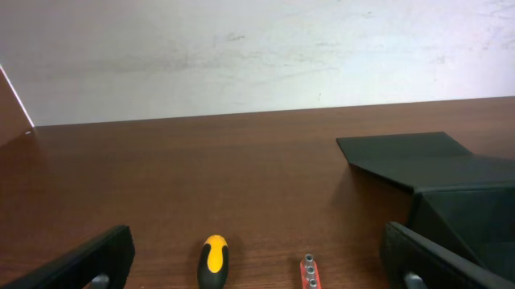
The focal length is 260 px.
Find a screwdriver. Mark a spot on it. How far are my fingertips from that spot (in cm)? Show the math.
Where the fingertips would meet: at (255, 237), depth: about 9.5 cm
Screwdriver: at (213, 263), depth: about 24.5 cm
Ahead = object depth - fingertip depth = 24.5 - 9.5 = 15.0 cm
Right of the fingertips: about -4.1 cm
Down from the fingertips: about 7.8 cm
Total distance = sqrt(ahead^2 + right^2 + down^2) = sqrt(15.0^2 + (-4.1)^2 + 7.8^2) = 17.4 cm
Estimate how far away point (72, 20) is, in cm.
50.9
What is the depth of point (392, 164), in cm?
40.1
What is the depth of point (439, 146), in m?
0.451
